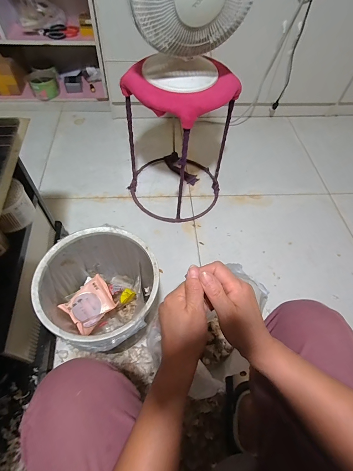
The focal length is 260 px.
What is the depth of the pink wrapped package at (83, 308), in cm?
59.4
